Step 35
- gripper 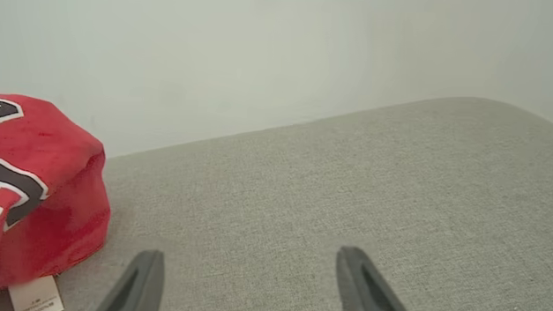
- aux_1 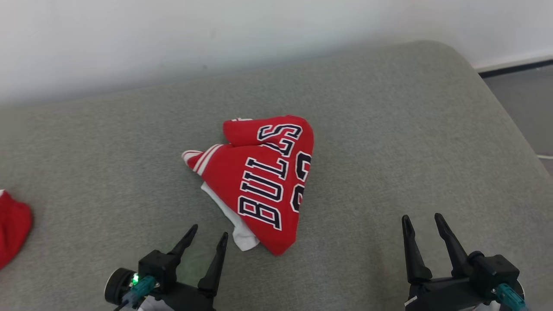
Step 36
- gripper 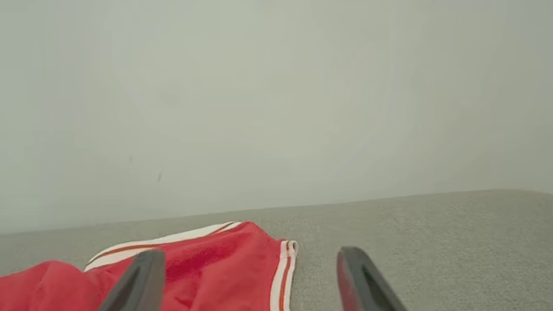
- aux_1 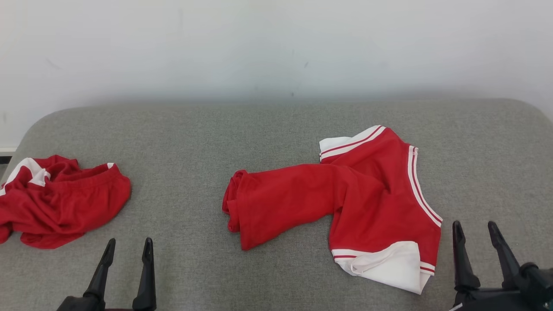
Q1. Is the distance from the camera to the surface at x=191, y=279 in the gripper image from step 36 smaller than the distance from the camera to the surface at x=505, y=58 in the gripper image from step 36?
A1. Yes.

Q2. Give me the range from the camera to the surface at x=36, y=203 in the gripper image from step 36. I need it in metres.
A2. That's 0.631 meters.

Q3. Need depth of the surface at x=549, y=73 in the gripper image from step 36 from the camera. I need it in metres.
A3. Around 0.597 meters.

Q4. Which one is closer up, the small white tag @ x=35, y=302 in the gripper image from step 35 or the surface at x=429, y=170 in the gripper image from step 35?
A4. The small white tag @ x=35, y=302 in the gripper image from step 35, by the look of it.

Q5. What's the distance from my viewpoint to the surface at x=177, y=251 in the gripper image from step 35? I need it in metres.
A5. About 0.276 meters.

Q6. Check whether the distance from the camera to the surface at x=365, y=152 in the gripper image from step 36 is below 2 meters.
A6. Yes.

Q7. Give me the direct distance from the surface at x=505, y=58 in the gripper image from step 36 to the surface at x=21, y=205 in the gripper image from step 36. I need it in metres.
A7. About 0.702 meters apart.

